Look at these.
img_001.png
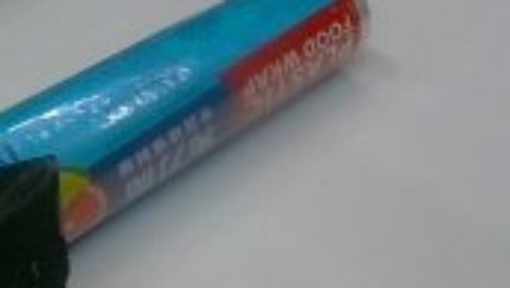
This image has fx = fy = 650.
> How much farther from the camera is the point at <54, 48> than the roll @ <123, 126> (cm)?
11.7 centimeters
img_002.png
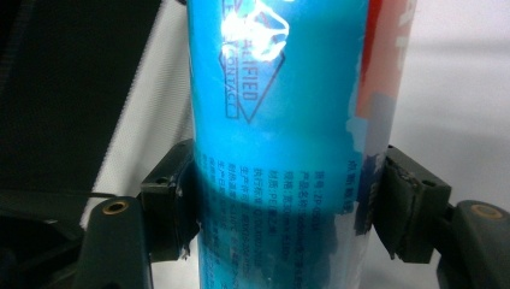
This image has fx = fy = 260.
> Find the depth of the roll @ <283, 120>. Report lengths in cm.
5.6 centimeters
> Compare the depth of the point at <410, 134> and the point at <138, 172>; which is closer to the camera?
the point at <410, 134>
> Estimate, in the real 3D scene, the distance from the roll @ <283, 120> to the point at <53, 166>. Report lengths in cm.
38.1 centimeters
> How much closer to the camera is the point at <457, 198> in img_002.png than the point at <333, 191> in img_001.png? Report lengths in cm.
15.9 centimeters
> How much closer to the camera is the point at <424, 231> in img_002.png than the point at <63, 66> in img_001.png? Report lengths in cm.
29.5 centimeters
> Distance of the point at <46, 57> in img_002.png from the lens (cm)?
29.0 centimeters
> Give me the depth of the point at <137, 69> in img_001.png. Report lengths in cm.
27.4 centimeters
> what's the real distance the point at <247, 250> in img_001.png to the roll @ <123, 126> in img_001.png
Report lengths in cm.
7.6 centimeters
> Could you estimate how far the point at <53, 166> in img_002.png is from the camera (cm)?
33.0 centimeters
